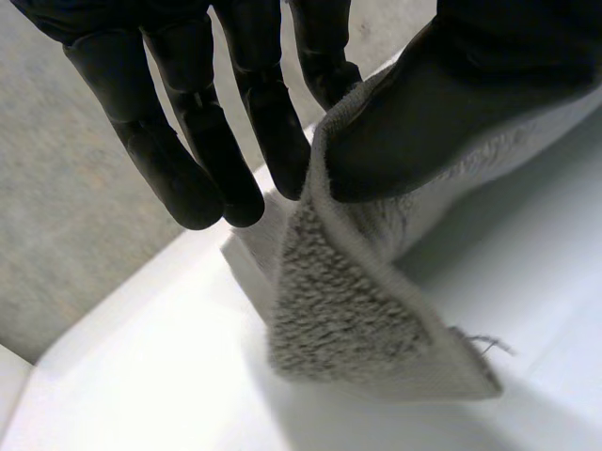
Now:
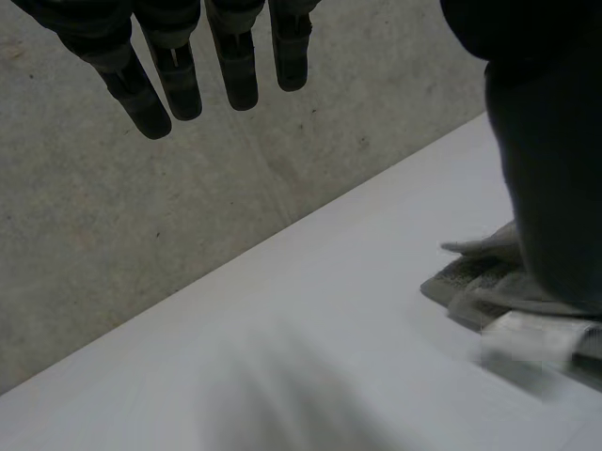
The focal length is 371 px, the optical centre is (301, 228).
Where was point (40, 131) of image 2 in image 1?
[24, 65]
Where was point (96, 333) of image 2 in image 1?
[133, 266]
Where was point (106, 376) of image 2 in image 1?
[155, 296]
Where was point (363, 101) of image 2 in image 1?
out of view
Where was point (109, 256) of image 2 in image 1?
[128, 189]
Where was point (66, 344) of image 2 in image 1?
[108, 281]
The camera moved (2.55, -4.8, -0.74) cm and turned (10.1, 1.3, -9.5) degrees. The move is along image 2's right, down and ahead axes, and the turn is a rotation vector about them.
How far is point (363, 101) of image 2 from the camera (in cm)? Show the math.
Same point in image 1: out of view, so can't triangulate
Depth by eye ≈ 71.9 cm
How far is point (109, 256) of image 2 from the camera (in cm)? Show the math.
Same point in image 1: (128, 189)
Lens distortion: small
Corrected for the turn = (128, 189) rotated by (-10.1, -1.3, 9.5) degrees = (123, 225)
Parallax in y = 225 - 256 = -31 px
Pixels from centre = 225 - 228 = -3 px
Depth = (focal length × move down - pixels from centre × move ahead) / parallax = (371 × (-4.8) - (-3) × (-0.74)) / (-31) = (-1780.8 - 2.22) / (-31) = -1783.02 / (-31) = 57.5 cm
